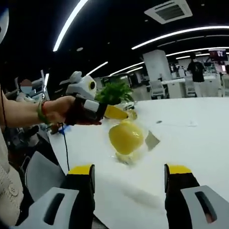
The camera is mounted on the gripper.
In the real world, how wide is the yellow silicone block at (126, 136)? Use m.
Answer:
0.075
Please compare the potted plant at (113, 93) and the yellow silicone block at (126, 136) and say which is nearer to the camera.
Answer:
yellow silicone block
How far does the camera sit from the white table at (219, 135)? Use m.
Answer:
0.341
